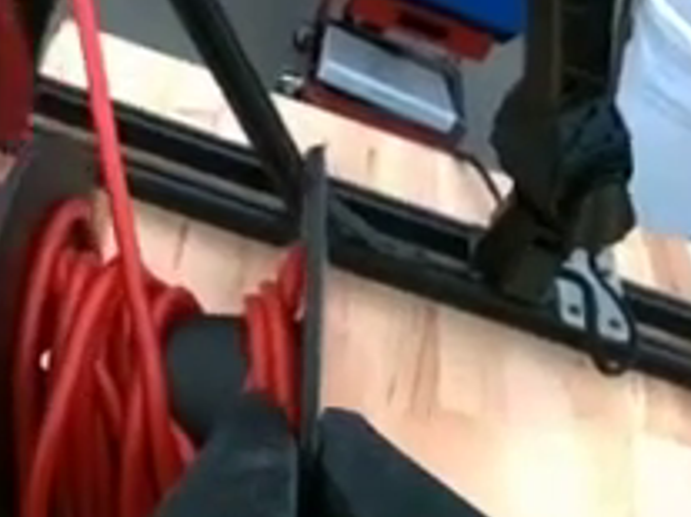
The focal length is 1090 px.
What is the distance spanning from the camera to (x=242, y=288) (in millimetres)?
674

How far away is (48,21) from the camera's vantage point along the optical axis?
0.629m

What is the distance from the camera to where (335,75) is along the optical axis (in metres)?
2.215

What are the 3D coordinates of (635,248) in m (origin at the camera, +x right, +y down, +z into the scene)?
(0.221, -0.008, 0.879)

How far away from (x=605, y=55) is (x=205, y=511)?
22.81 inches

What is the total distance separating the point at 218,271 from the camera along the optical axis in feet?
2.225

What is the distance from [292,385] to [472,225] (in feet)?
2.261

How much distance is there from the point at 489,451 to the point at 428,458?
4.4 cm

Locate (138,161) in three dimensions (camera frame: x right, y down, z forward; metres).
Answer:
(-0.138, -0.064, 0.703)

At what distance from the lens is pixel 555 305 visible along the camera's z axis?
29.47 inches

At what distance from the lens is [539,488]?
2.119 ft

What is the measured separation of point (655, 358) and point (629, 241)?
0.147 m

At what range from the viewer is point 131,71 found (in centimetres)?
79.6

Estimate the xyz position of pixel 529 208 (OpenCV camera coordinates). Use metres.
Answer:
(0.114, -0.032, 0.716)

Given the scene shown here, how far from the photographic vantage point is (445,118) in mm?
2234

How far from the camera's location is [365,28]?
7.615ft

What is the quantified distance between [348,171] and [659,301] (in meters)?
0.239
